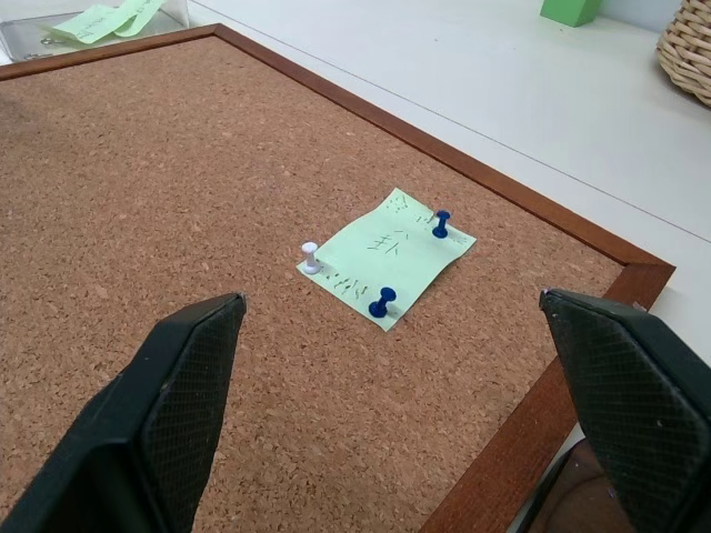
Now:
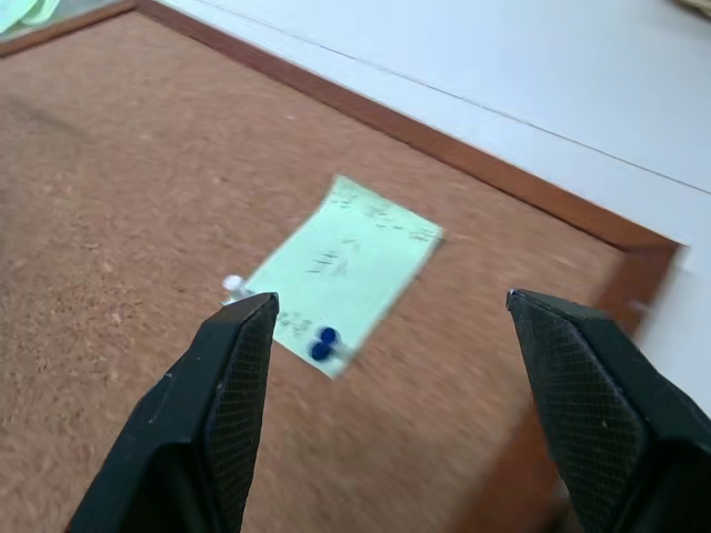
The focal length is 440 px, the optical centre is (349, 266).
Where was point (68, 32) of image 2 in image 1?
[157, 46]
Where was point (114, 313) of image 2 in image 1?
[204, 263]
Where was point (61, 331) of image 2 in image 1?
[159, 270]
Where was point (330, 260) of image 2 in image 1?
[385, 241]
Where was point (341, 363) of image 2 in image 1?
[393, 320]
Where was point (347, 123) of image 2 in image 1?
[397, 144]
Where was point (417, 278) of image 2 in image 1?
[455, 265]
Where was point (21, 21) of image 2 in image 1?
[114, 33]
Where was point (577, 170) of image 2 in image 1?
[587, 203]
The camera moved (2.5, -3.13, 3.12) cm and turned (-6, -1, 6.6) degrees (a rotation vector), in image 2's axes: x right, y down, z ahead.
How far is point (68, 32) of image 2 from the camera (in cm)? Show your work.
Match in image 1: (157, 46)
Lens distortion: small
Without the rotation = (157, 46) rotated by (6, 1, -6.6) degrees = (127, 12)
Shift in x = 127 - 68 = 59 px
Pixels from centre = 127 - 349 = -222 px
Depth = (focal length × move right - pixels from centre × move ahead) / shift = (440 × 2.5 - (-222) × 3.12) / 59 = (1100 - (-692.64)) / 59 = 1792.64 / 59 = 30.4 cm
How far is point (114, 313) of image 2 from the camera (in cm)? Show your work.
Match in image 1: (204, 263)
Lens distortion: small
Without the rotation = (204, 263) rotated by (6, 1, -6.6) degrees = (210, 233)
Shift in x = 210 - 114 = 96 px
Pixels from centre = 210 - 349 = -139 px
Depth = (focal length × move right - pixels from centre × move ahead) / shift = (440 × 2.5 - (-139) × 3.12) / 96 = (1100 - (-433.68)) / 96 = 1533.68 / 96 = 16.0 cm
